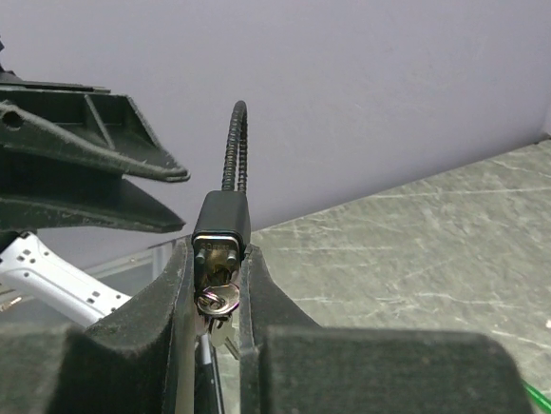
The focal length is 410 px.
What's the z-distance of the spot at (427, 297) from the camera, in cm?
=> 61.4 centimetres.
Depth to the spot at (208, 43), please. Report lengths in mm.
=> 580 millimetres.
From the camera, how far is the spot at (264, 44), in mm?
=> 602 millimetres.
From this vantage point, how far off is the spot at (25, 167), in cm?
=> 18.2 centimetres.
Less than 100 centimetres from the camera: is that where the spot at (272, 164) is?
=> Yes.
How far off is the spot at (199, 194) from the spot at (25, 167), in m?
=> 0.560 metres.
